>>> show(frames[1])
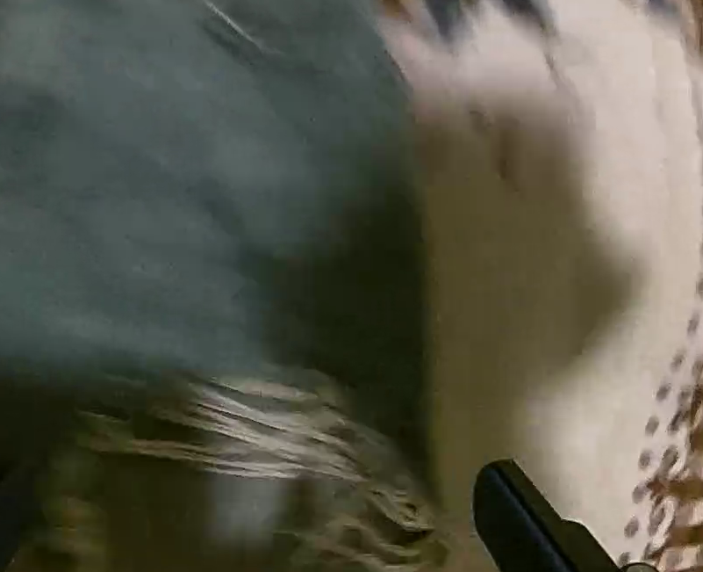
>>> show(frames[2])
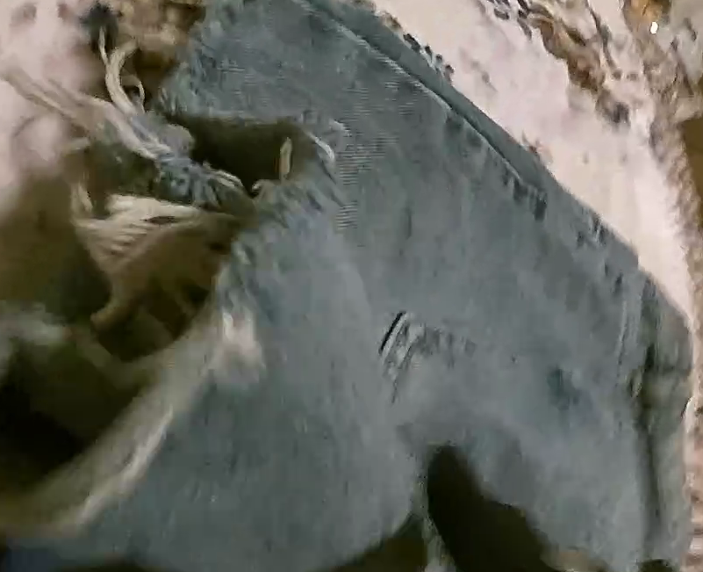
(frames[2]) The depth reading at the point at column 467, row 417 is 0.20 m.
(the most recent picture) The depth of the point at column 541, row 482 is 0.21 m.
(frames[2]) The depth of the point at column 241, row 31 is 0.19 m.
